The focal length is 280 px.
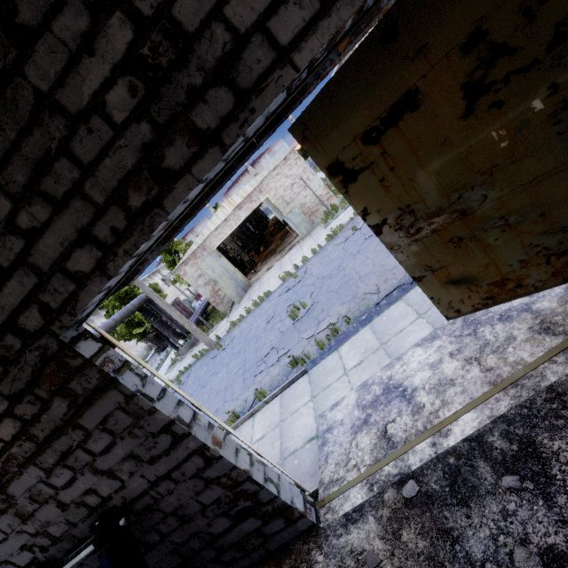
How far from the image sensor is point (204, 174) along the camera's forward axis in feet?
7.59

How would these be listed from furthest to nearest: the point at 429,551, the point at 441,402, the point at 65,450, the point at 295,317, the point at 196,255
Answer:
the point at 196,255, the point at 295,317, the point at 441,402, the point at 65,450, the point at 429,551

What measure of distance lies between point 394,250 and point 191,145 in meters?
3.16

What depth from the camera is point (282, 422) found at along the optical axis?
6.65 meters

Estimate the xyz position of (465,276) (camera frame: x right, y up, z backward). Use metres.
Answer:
(2.62, 0.11, -4.09)

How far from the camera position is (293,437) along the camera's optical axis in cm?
602

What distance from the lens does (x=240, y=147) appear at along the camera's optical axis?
2523mm

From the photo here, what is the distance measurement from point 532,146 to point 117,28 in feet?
12.9

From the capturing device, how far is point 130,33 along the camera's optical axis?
201 cm

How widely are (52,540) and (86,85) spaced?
5315 mm

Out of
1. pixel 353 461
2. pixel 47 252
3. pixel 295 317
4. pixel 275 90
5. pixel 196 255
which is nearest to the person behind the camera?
pixel 275 90

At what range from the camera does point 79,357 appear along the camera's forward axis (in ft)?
9.32

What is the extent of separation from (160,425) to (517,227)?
4806mm

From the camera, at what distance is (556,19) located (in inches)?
95.3

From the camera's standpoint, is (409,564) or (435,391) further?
(435,391)

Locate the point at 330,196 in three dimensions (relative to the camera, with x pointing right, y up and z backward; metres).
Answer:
(3.35, 6.28, -20.41)

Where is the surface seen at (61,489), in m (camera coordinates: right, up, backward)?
(-2.68, -2.48, -3.42)

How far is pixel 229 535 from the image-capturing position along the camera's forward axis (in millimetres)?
3740

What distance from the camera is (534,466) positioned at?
265 centimetres

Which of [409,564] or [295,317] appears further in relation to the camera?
[295,317]

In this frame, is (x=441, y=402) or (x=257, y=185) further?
(x=257, y=185)

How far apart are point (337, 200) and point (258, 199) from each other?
18.7 feet

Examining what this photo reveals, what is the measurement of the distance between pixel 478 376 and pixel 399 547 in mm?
2171
